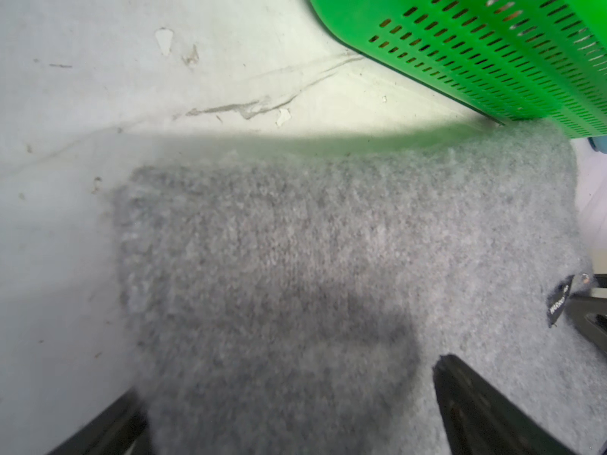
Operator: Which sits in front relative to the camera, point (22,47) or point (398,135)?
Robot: That's point (22,47).
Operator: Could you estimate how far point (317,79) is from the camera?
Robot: It's 139 millimeters away.
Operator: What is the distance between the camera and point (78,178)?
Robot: Somewhere near 92 millimeters.
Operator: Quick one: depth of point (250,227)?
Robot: It's about 75 millimeters away.
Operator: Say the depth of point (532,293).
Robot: Roughly 150 millimeters.
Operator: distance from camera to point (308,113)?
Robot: Close to 134 millimeters.
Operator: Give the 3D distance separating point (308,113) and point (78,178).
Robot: Around 99 millimeters.
